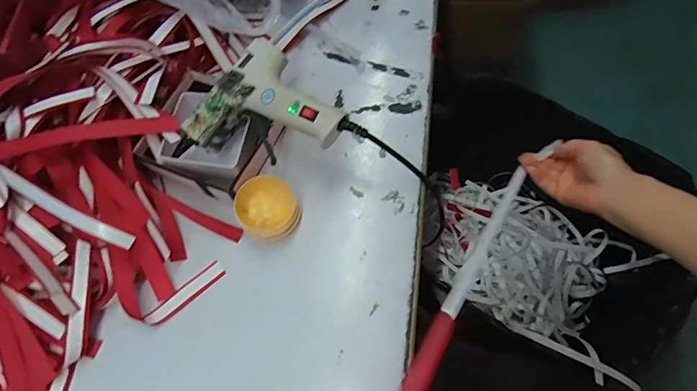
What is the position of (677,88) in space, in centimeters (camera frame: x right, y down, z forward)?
(116.1, -37.9, 151.0)

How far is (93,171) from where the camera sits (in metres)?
0.366

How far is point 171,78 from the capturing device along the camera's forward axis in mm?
410

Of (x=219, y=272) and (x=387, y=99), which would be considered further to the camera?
(x=387, y=99)

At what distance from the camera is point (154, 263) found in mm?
362

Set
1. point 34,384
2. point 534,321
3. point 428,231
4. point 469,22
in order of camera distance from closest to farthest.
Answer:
point 34,384 → point 534,321 → point 428,231 → point 469,22

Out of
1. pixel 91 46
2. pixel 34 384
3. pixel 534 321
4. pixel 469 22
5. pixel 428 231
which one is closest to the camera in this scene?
pixel 34 384

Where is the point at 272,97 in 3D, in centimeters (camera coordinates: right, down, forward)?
(-6.5, -8.4, 36.4)

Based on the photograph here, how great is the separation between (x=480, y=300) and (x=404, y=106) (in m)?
0.434

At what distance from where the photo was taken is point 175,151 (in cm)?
38.5

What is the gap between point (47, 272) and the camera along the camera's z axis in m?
0.344

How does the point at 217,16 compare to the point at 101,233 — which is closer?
the point at 101,233

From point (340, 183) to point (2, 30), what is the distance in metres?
0.342

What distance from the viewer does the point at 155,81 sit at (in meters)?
0.400

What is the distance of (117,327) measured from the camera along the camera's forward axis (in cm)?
35.4

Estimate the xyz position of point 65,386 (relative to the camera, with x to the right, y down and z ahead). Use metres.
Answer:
(-0.223, 0.151, 0.339)

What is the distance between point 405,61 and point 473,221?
1.523 feet

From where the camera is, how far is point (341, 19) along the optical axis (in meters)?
0.479

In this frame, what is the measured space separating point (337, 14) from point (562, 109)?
0.482 metres

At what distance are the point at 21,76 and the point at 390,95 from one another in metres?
0.343

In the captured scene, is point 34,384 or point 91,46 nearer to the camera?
point 34,384

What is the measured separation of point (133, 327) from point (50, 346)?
6.4 centimetres

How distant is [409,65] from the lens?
17.49 inches
